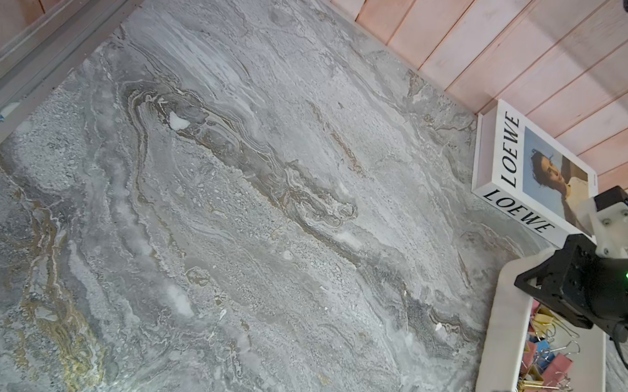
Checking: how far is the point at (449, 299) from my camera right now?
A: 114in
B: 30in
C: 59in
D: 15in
D

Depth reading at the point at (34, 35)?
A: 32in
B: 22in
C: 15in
C

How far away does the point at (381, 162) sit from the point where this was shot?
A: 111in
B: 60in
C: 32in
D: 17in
D

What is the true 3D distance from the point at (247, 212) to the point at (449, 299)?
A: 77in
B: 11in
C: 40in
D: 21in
B

